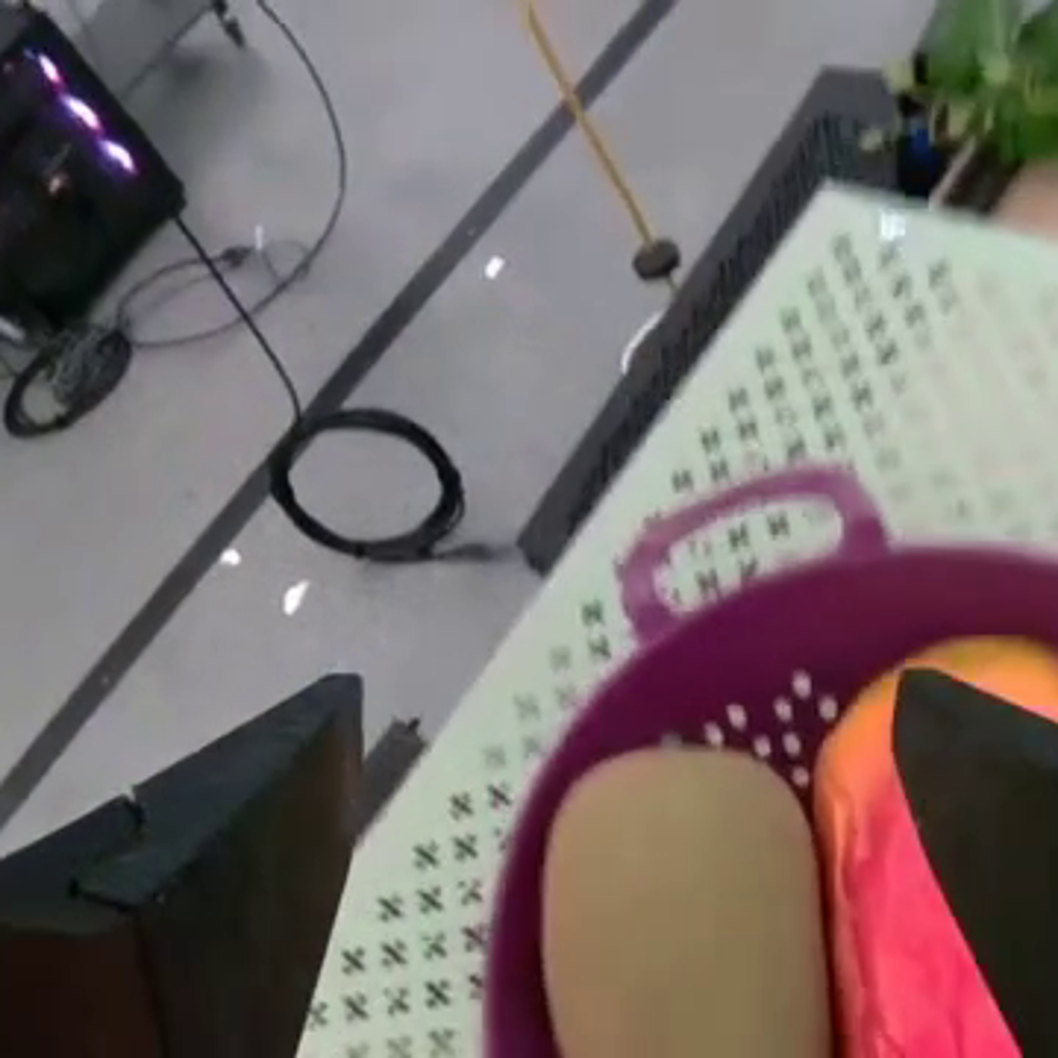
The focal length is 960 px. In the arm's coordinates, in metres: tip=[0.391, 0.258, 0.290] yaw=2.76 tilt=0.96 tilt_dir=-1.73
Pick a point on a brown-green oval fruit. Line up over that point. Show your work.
Brown-green oval fruit: pixel (671, 891)
Going straight down, the gripper lands at: (707, 843)
Error right in the picture ≈ -0.007 m
Error up in the picture ≈ -0.007 m
Picture right, in the arm's axes = (cos(yaw), sin(yaw)) = (cos(2.76), sin(2.76)) = (-0.928, 0.372)
Picture up, in the arm's axes = (-sin(yaw), cos(yaw)) = (-0.372, -0.928)
Move = error right * picture right + error up * picture up = -0.007 * (-0.928, 0.372) + (-0.007) * (-0.372, -0.928) = (0.009, 0.004) m
Target = tip + move = (0.391, 0.258) + (0.009, 0.004) = (0.400, 0.262) m
Distance to move = sqrt(0.009^2 + 0.004^2) = 0.010 m
Lined up before the move (within 0.02 m)? 0.010 < 0.02, so yes
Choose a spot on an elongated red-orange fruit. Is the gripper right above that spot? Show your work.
Elongated red-orange fruit: pixel (897, 906)
Going straight down, the gripper lands at: (707, 843)
Error right in the picture ≈ 0.028 m
Error up in the picture ≈ -0.009 m
Picture right, in the arm's axes = (cos(yaw), sin(yaw)) = (cos(2.76), sin(2.76)) = (-0.928, 0.372)
Picture up, in the arm's axes = (-sin(yaw), cos(yaw)) = (-0.372, -0.928)
Move = error right * picture right + error up * picture up = 0.028 * (-0.928, 0.372) + (-0.009) * (-0.372, -0.928) = (-0.023, 0.019) m
Target = tip + move = (0.391, 0.258) + (-0.023, 0.019) = (0.368, 0.277) m
Distance to move = sqrt((-0.023)^2 + 0.019^2) = 0.030 m
Lined up (within 0.02 m)? 0.030 >= 0.02, so no
